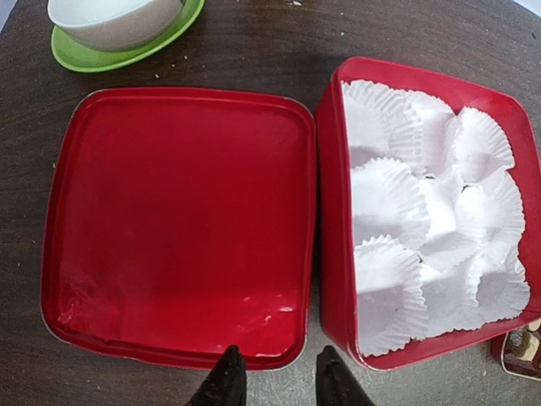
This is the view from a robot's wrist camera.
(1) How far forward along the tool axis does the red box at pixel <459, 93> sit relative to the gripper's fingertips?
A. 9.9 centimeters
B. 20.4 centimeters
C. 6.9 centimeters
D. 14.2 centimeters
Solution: D.
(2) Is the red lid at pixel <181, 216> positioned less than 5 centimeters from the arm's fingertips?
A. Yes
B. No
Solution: B.
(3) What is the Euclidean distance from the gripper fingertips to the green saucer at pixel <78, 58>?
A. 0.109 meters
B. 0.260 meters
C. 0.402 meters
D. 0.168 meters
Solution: B.
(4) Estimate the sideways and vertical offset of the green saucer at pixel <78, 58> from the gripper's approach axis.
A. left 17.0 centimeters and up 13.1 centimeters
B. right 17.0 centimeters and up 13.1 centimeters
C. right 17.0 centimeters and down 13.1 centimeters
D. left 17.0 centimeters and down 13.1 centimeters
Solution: A.
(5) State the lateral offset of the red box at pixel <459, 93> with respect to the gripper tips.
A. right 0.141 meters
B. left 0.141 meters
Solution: A.
